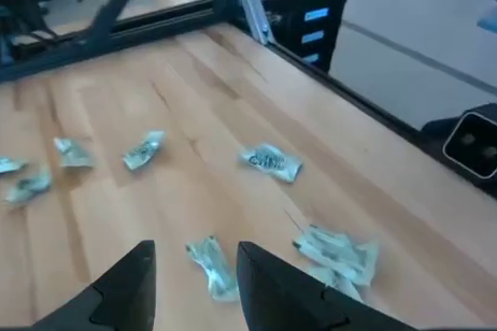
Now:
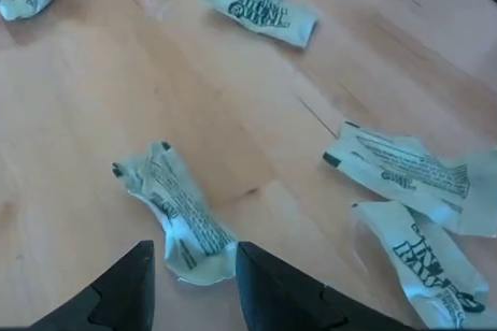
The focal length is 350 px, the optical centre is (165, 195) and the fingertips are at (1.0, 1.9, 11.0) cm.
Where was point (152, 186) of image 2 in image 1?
[203, 256]
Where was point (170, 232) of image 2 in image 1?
[211, 277]
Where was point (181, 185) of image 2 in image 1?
[217, 256]
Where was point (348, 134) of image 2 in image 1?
[307, 232]
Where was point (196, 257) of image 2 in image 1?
[222, 289]
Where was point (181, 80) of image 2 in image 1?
[221, 201]
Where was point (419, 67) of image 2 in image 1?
[359, 191]
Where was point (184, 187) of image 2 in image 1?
[218, 257]
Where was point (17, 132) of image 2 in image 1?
[138, 228]
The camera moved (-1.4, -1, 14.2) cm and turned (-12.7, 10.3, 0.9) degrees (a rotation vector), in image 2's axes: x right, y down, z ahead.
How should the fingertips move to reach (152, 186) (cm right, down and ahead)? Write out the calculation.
Same point in image 1: (203, 256)
Lens distortion: small
With the camera's turn undone = (203, 256) rotated by (12.7, -10.3, -0.9) degrees = (140, 177)
Parallax in x = 140 - 152 = -12 px
Pixels from centre = 140 - 165 = -25 px
Depth = (focal length × move right - pixels from centre × move ahead) / parallax = (350 × (-1.4) - (-25) × 14.2) / (-12) = (-490 - (-355)) / (-12) = -135 / (-12) = 11.2 cm
Right of the camera = (x - centre x) × depth / focal length = (152 - 165) × 11.2 / 350 = -0.4 cm
Down from the camera = (y - centre y) × depth / focal length = (186 - 195) × 11.2 / 350 = -0.3 cm
From the fingertips = (right, down, depth) - fingertips = (-0.4, -0.3, 11.2) - (1.0, 1.9, 11.0) = (-1.4, -2.2, 0.2) cm
If I closed now, would that point be between the fingertips? no
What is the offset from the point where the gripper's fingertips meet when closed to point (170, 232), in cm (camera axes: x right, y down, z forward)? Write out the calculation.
Same point in image 1: (211, 277)
Lens distortion: small
With the camera's turn undone = (211, 277) rotated by (12.7, -10.3, -0.9) degrees = (148, 197)
Parallax in y = 197 - 232 = -35 px
Pixels from centre = 197 - 195 = 2 px
Depth = (focal length × move down - pixels from centre × move ahead) / parallax = (350 × (-1) - 2 × 14.2) / (-35) = (-350 - 28.4) / (-35) = -378.4 / (-35) = 10.8 cm
Right of the camera = (x - centre x) × depth / focal length = (170 - 165) × 10.8 / 350 = 0.2 cm
Down from the camera = (y - centre y) × depth / focal length = (232 - 195) × 10.8 / 350 = 1.1 cm
From the fingertips = (right, down, depth) - fingertips = (0.2, 1.1, 10.8) - (1.0, 1.9, 11.0) = (-0.8, -0.8, -0.2) cm
If I closed now, would that point be between the fingertips? yes
